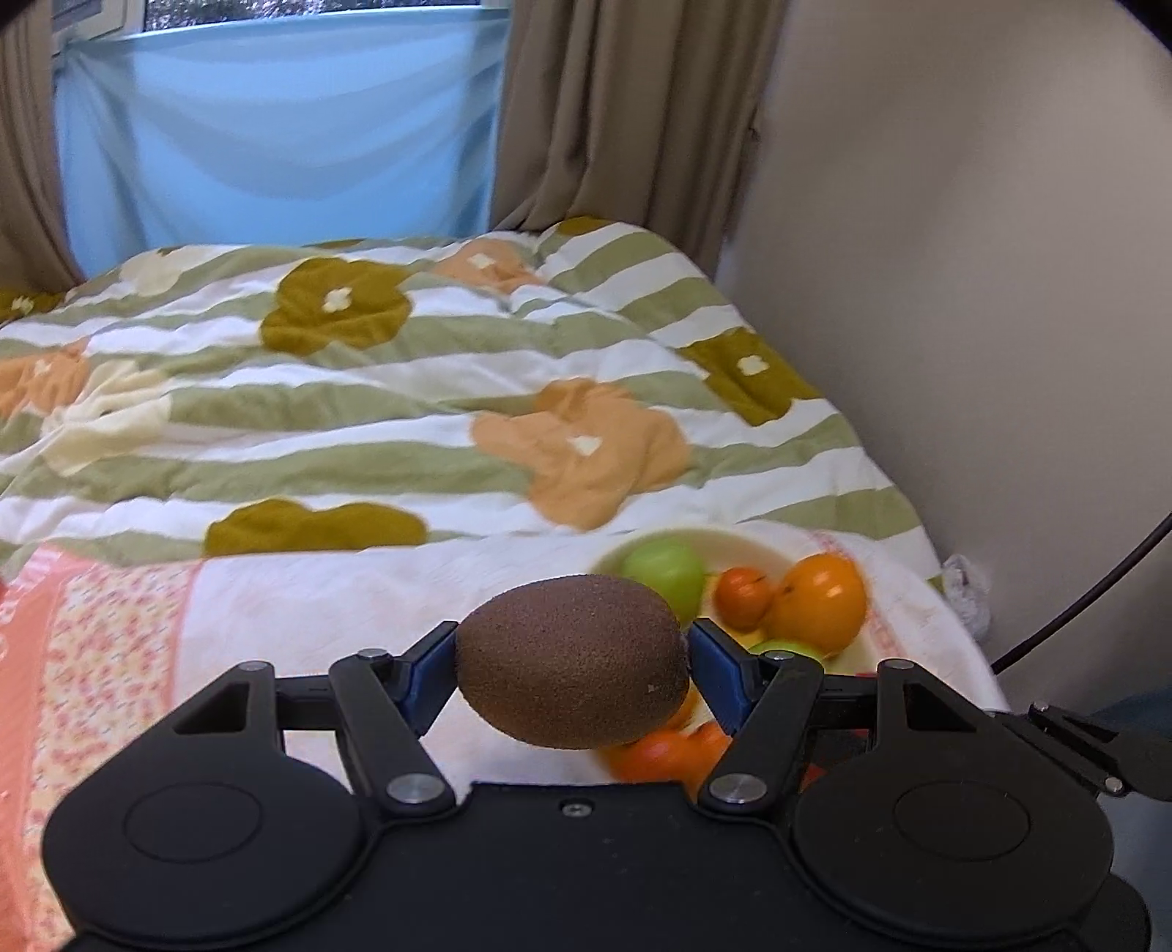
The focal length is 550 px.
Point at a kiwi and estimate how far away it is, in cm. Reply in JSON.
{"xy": [576, 663], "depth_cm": 13.0}
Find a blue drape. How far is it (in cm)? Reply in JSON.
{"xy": [299, 130], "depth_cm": 93.9}
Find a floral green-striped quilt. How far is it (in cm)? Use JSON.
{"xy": [343, 395], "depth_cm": 67.2}
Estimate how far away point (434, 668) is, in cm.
12.8
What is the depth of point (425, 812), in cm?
5.8
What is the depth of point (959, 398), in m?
0.78
